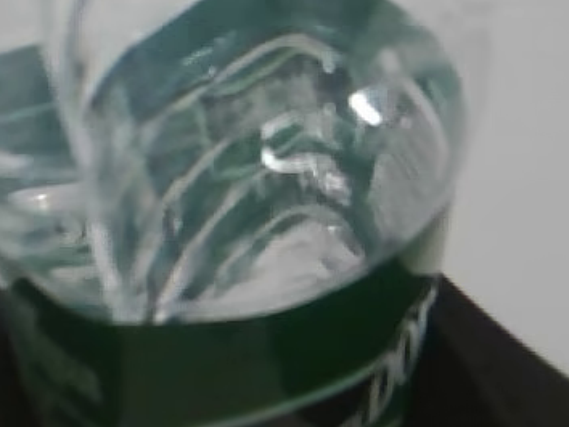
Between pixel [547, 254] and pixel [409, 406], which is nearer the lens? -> Pixel [409, 406] is nearer.
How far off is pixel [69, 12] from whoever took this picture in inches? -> Approximately 11.4 inches.
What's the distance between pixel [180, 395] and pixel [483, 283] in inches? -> 11.4 inches or so.
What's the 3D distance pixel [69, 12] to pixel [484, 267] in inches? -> roughly 8.0 inches
